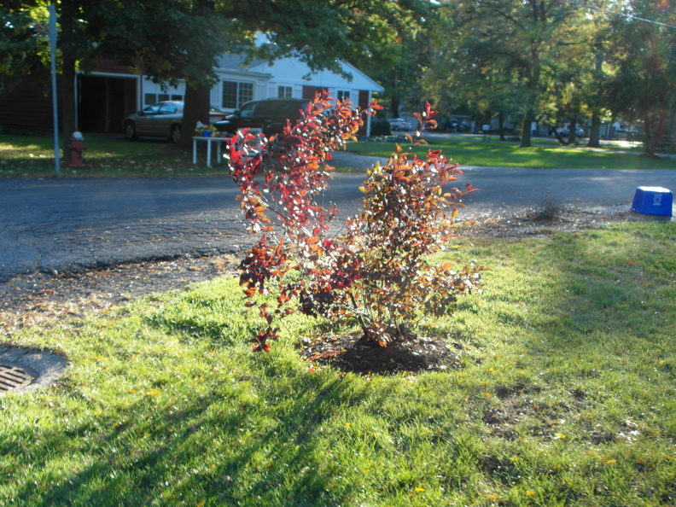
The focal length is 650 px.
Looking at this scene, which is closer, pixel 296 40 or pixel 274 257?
pixel 274 257

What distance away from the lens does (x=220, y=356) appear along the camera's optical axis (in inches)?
175

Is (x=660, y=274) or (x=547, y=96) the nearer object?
(x=660, y=274)

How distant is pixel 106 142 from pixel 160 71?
263 inches

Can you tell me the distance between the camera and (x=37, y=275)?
6.19 meters

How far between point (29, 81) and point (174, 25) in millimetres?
15976

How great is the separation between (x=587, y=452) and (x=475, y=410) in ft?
2.16

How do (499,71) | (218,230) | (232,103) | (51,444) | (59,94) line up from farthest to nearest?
(499,71) → (232,103) → (59,94) → (218,230) → (51,444)

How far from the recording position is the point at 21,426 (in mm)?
3395

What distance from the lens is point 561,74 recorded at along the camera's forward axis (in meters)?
36.9

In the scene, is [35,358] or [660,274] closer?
[35,358]

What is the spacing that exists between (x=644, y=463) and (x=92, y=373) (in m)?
3.19

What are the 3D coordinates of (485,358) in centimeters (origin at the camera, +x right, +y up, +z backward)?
(103, -73, -450)

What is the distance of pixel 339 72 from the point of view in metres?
16.7

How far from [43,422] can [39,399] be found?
12.3 inches

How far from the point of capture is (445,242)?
184 inches

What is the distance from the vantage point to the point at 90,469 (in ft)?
10.0

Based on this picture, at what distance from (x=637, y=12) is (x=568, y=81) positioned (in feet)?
22.1

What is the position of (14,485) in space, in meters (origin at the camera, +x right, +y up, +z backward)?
(-1.46, -1.04, -2.90)

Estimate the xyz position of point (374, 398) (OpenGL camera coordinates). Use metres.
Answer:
(0.22, -0.86, -3.85)

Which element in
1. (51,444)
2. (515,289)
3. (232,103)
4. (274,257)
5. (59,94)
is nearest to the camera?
(51,444)

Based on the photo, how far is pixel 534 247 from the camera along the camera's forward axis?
8219 millimetres

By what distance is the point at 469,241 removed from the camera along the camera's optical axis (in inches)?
338
